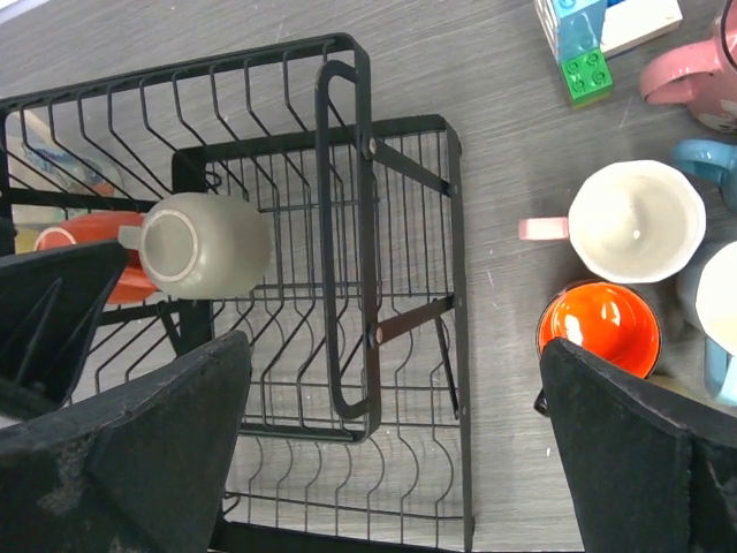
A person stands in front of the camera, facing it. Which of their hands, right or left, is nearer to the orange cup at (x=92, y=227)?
Right

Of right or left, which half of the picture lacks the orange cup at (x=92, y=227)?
Right

